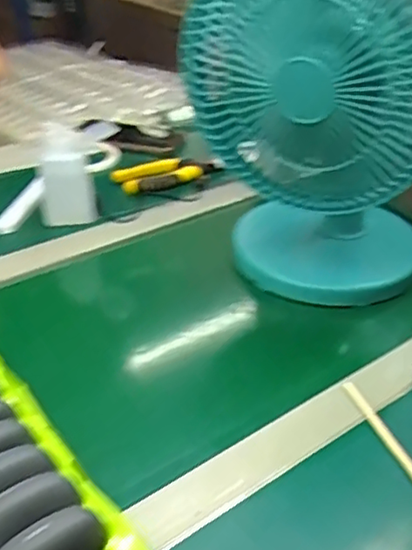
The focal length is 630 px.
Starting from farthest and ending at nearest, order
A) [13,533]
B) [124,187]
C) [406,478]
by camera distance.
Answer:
1. [124,187]
2. [406,478]
3. [13,533]

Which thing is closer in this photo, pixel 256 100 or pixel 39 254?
pixel 256 100

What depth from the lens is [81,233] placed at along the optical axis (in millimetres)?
728

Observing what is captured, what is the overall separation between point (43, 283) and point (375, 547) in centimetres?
54.6

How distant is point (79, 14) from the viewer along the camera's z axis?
6.872ft

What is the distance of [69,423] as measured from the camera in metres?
0.846

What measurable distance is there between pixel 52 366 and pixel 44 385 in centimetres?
2.9

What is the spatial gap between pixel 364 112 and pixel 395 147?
0.129 feet

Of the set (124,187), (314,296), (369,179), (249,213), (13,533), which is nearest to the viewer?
(13,533)

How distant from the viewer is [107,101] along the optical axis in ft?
3.688

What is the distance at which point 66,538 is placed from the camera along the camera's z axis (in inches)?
13.58

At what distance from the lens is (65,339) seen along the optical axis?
818mm

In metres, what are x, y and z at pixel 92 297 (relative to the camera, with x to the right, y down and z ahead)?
(-0.142, 0.029, 0.798)

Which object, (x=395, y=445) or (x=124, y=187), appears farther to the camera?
(x=124, y=187)

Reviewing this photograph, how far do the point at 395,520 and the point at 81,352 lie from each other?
20.42 inches

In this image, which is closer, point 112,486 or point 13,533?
point 13,533

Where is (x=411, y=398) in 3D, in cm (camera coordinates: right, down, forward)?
(16.8, 10.1, 50.0)

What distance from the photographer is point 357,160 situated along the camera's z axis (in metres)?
0.532

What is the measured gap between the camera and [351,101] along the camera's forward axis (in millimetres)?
505

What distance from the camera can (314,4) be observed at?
49.6 cm

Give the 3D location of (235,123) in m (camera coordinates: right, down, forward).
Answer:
(0.027, -0.134, 0.564)

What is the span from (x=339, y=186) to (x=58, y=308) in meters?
0.410
